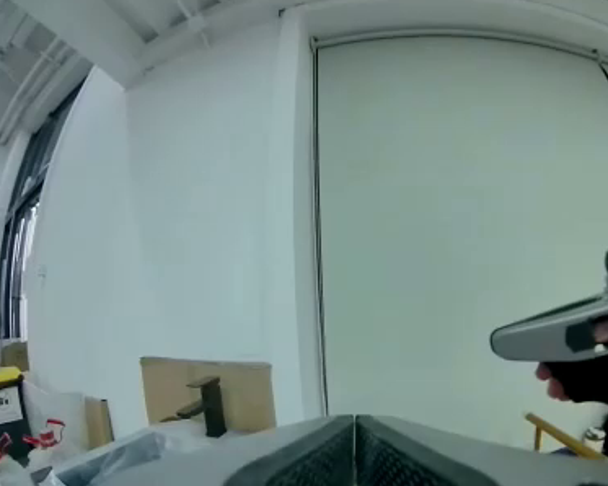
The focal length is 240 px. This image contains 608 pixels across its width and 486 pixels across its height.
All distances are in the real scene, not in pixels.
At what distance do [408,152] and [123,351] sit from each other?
1510 millimetres

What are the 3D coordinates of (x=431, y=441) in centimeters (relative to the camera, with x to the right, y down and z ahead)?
(4.2, 6.8, 6.0)

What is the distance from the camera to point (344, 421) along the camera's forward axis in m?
0.087

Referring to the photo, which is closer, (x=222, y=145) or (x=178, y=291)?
(x=178, y=291)

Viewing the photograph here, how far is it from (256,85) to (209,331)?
3.509 feet

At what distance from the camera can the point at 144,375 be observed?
862 mm

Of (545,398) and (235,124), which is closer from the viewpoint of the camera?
(545,398)

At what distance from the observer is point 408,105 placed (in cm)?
100.8

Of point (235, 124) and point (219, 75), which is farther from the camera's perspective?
point (219, 75)

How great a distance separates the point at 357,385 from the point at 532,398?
0.662 meters

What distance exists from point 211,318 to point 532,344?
87.6 centimetres

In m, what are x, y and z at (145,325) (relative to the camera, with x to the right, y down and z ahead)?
(-0.674, 0.316, 0.930)

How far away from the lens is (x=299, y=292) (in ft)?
2.431

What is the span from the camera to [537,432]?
1.252 feet

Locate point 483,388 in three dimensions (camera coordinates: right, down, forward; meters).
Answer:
(0.607, 0.487, 0.601)

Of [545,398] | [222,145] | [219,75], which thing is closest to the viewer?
[545,398]

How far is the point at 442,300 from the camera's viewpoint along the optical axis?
73.9 cm

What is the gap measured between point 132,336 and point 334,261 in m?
0.932

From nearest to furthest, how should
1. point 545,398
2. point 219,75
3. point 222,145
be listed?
point 545,398 → point 222,145 → point 219,75

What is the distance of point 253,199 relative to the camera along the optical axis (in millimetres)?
891

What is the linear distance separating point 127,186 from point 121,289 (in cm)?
53.7

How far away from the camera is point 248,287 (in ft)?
2.616

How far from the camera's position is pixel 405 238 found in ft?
2.763
